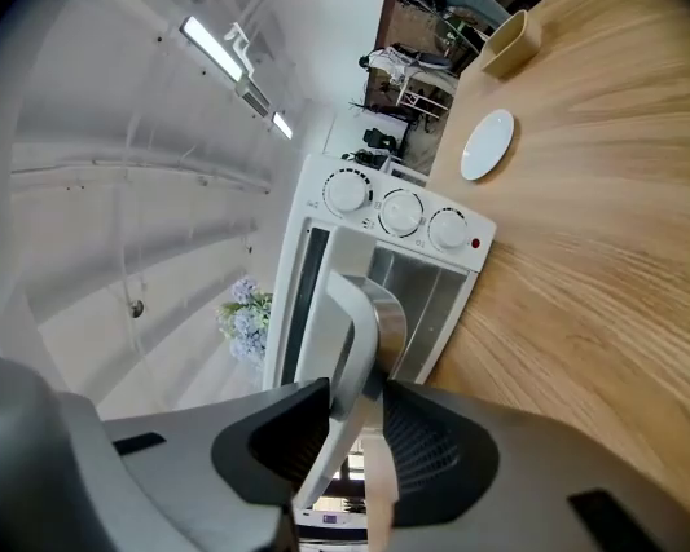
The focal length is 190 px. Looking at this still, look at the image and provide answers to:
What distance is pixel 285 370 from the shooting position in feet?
0.86

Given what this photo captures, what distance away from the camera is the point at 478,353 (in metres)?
0.22

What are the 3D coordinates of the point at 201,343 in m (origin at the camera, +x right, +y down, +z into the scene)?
(-3.729, 1.672, 4.278)

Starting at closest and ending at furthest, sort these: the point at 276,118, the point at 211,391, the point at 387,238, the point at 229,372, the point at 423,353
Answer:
the point at 387,238 → the point at 423,353 → the point at 276,118 → the point at 211,391 → the point at 229,372

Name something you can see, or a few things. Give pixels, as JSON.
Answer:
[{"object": "pale door handle", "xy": [360, 332]}]

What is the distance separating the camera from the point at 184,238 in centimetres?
302.4

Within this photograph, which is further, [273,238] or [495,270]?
[273,238]

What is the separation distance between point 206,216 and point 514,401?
15.301 feet

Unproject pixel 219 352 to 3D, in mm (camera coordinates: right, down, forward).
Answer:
(-3837, 2253, 5149)

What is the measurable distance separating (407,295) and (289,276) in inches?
6.09

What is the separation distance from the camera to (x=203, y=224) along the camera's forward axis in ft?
11.40

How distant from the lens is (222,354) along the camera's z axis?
17.389 ft

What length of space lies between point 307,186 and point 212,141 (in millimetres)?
4031

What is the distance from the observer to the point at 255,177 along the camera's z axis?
4.54m

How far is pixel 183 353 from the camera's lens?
139.54 inches

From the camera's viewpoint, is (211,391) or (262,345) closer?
(262,345)

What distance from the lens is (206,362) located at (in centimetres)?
452.6

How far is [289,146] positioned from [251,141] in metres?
1.62
